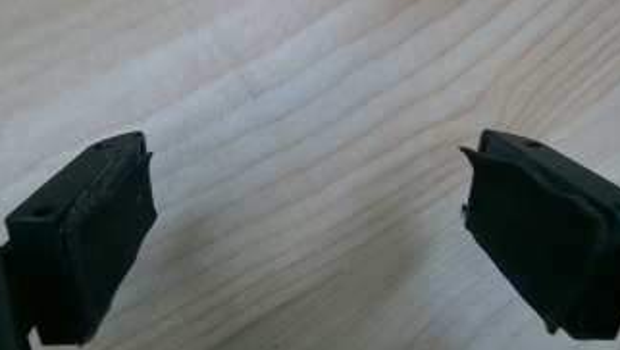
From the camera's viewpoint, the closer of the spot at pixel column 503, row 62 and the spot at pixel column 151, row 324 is the spot at pixel column 151, row 324.
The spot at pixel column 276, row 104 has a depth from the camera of 0.125 m.
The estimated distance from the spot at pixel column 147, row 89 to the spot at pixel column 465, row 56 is 0.100 m.
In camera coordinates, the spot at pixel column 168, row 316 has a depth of 0.106 m.
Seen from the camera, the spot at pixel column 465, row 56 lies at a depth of 0.137 m.
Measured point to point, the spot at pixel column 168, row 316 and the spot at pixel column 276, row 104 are 0.066 m apart.
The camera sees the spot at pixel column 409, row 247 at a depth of 0.118 m.
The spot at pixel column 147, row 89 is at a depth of 0.122 m.
